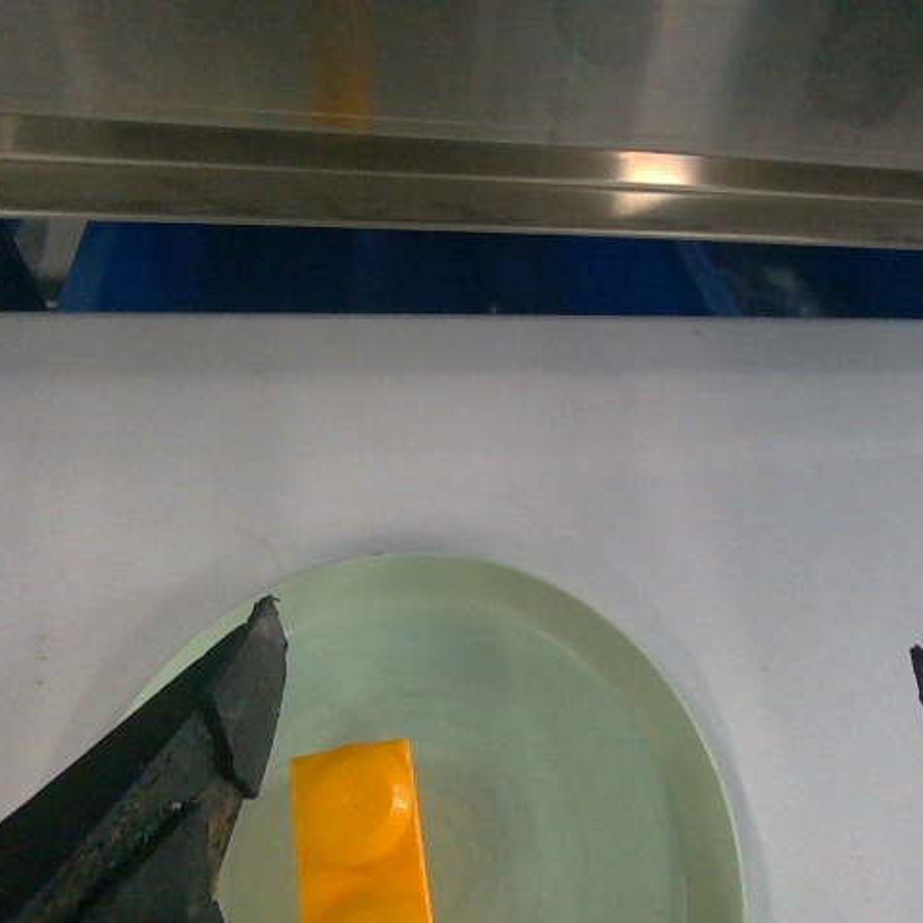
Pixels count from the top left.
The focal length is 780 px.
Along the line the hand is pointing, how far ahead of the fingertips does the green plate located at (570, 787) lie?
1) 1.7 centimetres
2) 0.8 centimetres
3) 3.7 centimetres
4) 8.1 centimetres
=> 4
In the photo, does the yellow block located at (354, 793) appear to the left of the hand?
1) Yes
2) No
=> 1
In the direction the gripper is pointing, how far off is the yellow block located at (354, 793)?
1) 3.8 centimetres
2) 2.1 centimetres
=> 1
